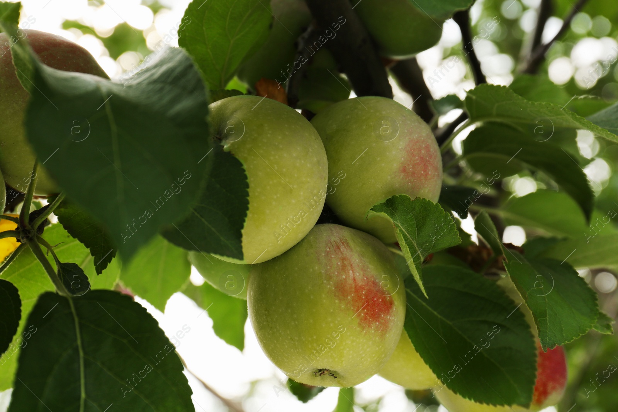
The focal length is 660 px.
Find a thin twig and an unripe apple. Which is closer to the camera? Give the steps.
Thin twig: at (469, 45), depth ≈ 43.5 cm
Unripe apple: at (273, 171), depth ≈ 27.4 cm
Compare the depths: 27.4 < 43.5
Answer: unripe apple
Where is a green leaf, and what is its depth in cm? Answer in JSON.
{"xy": [124, 143], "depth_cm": 20.9}
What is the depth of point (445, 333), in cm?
34.4
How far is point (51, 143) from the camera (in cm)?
20.3
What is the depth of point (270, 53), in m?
0.38
